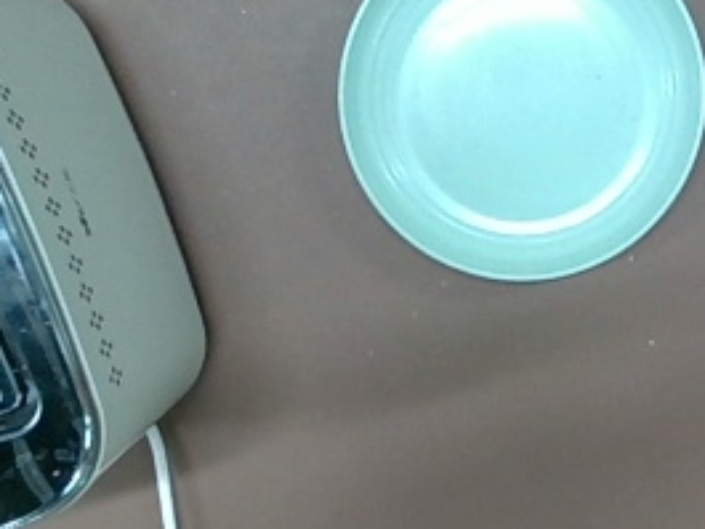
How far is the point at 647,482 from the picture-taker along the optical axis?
60.4cm

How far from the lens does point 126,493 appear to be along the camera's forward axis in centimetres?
65.3

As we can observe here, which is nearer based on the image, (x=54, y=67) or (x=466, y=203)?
(x=54, y=67)

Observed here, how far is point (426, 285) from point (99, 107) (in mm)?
202

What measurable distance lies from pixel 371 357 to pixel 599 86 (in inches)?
8.11

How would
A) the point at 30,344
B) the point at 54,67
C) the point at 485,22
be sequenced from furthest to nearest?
1. the point at 485,22
2. the point at 54,67
3. the point at 30,344

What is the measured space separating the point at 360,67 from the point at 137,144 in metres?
0.132

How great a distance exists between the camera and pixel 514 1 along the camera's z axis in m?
0.559

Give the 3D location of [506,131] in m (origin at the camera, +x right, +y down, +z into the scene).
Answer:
(0.087, -0.074, 0.573)

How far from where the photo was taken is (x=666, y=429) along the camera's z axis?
597 mm

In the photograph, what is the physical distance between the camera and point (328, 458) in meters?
0.631

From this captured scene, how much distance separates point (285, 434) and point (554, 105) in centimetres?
25.3

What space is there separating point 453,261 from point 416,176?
0.172 feet

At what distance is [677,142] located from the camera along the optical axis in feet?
1.801

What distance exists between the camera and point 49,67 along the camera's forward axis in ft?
1.705

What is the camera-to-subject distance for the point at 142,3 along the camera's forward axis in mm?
598

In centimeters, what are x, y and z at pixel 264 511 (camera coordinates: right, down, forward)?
(-5.2, 15.1, 64.3)

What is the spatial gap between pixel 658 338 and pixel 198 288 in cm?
27.1

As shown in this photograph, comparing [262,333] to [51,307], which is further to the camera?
[262,333]

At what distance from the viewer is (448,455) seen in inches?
24.40

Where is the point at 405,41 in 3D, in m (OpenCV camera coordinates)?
(0.030, -0.123, 0.569)

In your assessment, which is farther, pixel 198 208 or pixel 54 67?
pixel 198 208

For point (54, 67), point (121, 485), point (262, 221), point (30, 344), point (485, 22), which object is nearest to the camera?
point (30, 344)
